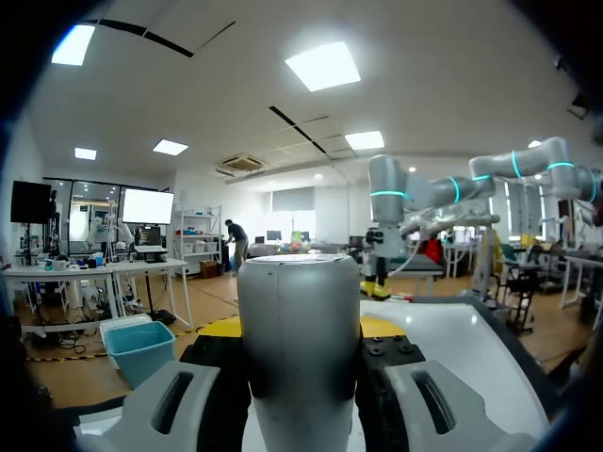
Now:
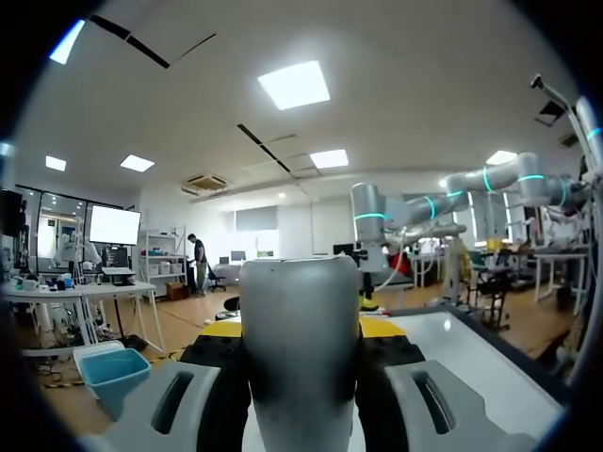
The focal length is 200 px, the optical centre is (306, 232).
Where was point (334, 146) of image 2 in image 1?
[369, 128]
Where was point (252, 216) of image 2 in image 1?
[288, 196]
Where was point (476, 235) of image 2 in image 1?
[510, 229]
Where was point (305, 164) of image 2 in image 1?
[341, 145]
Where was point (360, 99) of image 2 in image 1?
[391, 80]
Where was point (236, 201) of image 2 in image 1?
[272, 181]
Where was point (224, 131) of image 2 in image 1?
[256, 114]
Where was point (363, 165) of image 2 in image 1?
[398, 147]
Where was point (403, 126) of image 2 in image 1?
[438, 109]
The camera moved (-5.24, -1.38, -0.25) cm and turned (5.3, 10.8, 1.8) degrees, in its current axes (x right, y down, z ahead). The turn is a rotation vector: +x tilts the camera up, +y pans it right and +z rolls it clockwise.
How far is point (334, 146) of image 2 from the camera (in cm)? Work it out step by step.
In image 1: (369, 128)
Lens distortion: too large to triangulate
Depth ≈ 293.8 cm
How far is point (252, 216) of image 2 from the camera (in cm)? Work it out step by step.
In image 1: (288, 196)
Lens distortion: small
With the camera's turn undone = (288, 196) rotated by (-5.3, -10.8, -1.8) degrees = (248, 215)
Parallax in x = 248 − 252 = -4 px, too small to triangulate
Depth ≈ 536.8 cm
